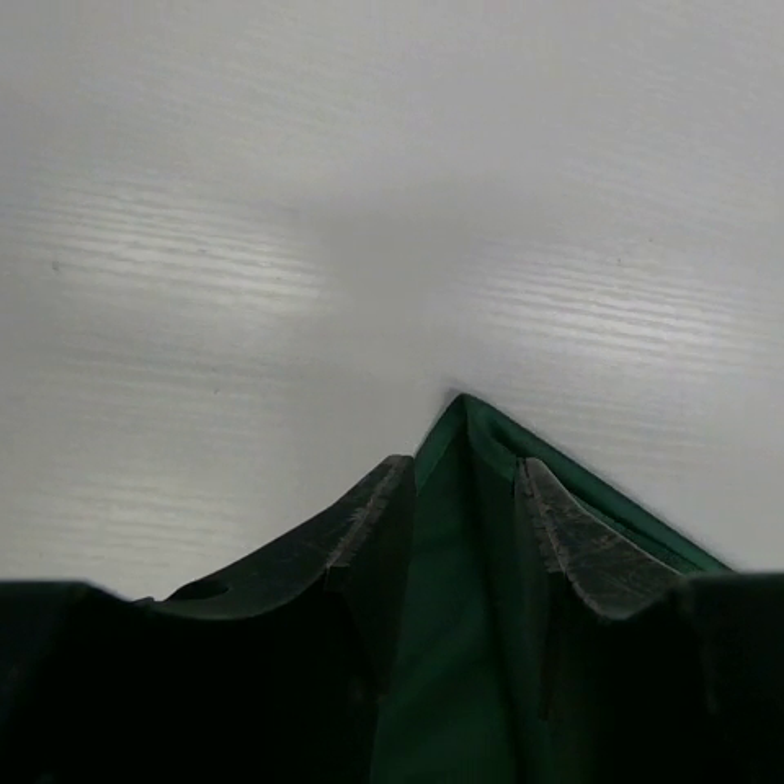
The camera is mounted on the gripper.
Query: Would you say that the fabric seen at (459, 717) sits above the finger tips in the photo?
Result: No.
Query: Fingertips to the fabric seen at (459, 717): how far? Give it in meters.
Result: The fingertips are 0.135m from the fabric seen at (459, 717).
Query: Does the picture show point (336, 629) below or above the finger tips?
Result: Point (336, 629) appears below the finger tips in the picture.
